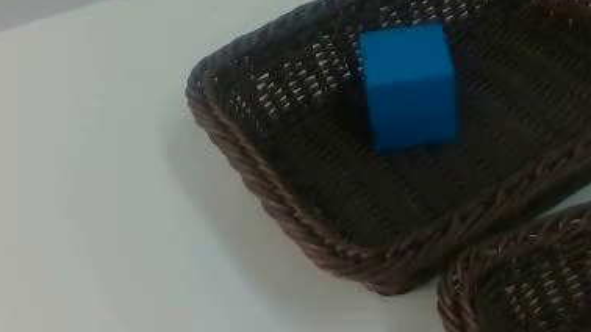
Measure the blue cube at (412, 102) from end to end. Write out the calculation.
Physical size ≈ 6.7 cm
Opposite edges: (402, 29), (418, 145)
Apparent size = √((418 − 402)² + (145 − 29)²) = 117 px
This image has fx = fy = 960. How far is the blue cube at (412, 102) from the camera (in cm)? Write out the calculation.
Depth = focal length × physical size ÷ apparent size = 960 × 6.7 ÷ 117 = 55.0 cm
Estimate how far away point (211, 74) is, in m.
0.546
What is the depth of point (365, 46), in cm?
54.9
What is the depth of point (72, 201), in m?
0.586
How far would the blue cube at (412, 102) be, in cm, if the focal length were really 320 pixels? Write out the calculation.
Depth = focal length × physical size ÷ apparent size = 320 × 6.7 ÷ 117 = 18.3 cm
